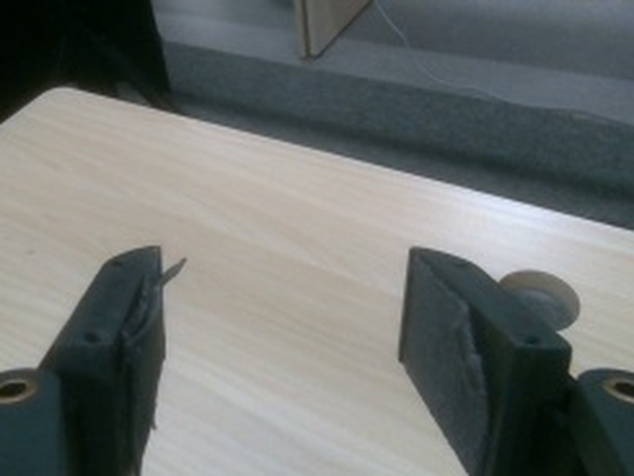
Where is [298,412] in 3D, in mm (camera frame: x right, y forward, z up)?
(-11, 332, -103)

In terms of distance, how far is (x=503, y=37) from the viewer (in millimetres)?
1741

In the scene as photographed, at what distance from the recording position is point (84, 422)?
0.221 ft

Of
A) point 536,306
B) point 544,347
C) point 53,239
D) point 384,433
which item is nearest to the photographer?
point 544,347

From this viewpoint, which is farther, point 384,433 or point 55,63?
point 55,63

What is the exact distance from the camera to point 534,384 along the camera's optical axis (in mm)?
76

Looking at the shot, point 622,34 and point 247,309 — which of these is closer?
point 247,309

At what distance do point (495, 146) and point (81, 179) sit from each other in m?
1.150

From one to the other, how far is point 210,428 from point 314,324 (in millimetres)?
95

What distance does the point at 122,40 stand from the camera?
138.1 centimetres

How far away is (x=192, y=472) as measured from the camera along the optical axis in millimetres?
309

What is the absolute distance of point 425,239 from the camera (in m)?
0.420

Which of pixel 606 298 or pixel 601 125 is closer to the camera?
pixel 606 298

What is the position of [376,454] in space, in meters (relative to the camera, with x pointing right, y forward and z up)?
(0.032, 0.314, -0.119)

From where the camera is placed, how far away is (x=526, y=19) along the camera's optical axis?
1803 mm

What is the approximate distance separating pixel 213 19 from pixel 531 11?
103.1 centimetres

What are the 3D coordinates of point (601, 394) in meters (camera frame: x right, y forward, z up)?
(0.033, 0.071, -0.018)

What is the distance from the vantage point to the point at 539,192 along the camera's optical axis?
132.8 cm

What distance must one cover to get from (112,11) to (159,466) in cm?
129.6

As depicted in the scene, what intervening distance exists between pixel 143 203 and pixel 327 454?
10.38 inches

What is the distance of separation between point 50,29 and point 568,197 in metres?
1.281

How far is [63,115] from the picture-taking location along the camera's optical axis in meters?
0.568

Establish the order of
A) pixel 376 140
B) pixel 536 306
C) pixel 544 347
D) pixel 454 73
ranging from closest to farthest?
pixel 544 347 < pixel 536 306 < pixel 376 140 < pixel 454 73
